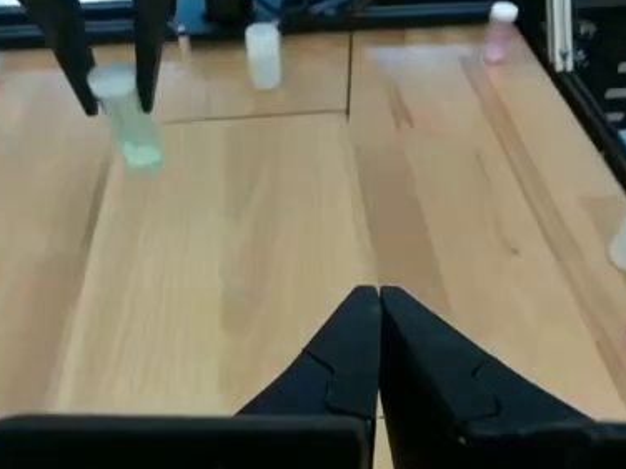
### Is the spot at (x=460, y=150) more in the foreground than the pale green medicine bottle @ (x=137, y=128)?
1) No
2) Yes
1)

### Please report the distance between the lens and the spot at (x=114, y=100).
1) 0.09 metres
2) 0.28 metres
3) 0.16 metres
2)

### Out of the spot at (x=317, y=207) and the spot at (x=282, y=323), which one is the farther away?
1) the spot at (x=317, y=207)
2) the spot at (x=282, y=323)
1)

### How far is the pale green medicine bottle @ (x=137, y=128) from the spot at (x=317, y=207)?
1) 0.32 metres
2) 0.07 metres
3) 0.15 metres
3)

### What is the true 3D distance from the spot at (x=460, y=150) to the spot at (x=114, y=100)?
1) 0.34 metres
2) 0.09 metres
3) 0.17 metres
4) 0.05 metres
1)

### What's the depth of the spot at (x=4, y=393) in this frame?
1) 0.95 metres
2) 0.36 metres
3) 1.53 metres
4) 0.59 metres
2)

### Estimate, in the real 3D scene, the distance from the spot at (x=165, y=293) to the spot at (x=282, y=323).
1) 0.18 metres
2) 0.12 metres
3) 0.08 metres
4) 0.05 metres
3)

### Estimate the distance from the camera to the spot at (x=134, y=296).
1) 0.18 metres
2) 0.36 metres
2)

